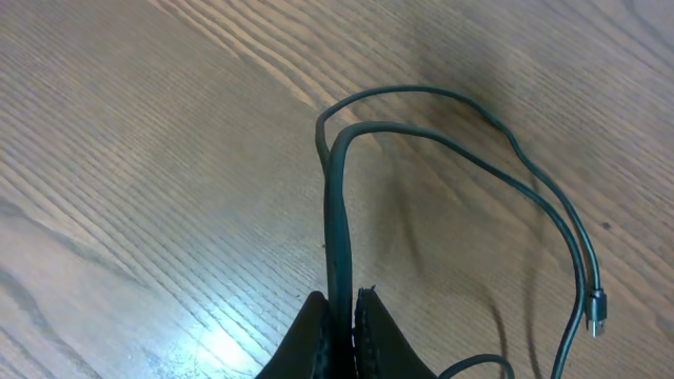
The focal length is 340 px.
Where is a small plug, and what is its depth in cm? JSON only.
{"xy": [597, 301], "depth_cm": 25.4}
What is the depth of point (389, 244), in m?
0.256
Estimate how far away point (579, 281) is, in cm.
25.6
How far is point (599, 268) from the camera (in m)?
0.258
